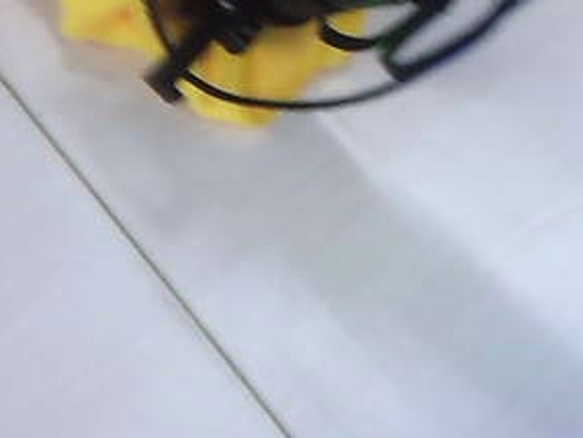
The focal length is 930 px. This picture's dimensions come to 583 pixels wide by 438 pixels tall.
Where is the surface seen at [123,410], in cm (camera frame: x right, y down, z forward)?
(-7.6, 8.8, 46.0)

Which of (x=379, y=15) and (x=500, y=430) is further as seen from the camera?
(x=379, y=15)

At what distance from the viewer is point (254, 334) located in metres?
0.478

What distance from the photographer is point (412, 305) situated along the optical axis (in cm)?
48.9

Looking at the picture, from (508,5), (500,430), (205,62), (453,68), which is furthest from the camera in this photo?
(453,68)

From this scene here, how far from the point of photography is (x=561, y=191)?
0.524 meters

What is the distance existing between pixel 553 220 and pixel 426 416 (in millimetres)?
135

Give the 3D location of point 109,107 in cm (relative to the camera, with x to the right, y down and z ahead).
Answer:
(-9.8, -6.1, 52.4)

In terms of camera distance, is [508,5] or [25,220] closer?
[508,5]

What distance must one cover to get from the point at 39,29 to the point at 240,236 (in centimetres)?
16.7

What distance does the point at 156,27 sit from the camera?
501 millimetres

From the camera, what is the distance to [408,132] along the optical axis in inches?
20.97

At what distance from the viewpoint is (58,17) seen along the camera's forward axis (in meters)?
0.545

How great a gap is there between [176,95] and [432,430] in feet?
0.672

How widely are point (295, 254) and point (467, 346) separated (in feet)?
0.334

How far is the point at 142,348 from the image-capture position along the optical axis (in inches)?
18.57

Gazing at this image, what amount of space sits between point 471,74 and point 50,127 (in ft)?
0.788

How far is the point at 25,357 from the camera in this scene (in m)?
0.467

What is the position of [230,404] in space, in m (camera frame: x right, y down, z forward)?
(-0.028, 0.088, 0.464)

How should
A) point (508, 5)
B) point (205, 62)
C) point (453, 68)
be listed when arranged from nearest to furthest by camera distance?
point (508, 5) < point (205, 62) < point (453, 68)

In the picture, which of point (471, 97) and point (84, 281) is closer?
point (84, 281)

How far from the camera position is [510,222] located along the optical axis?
1.684 feet

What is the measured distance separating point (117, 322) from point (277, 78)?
0.154 meters
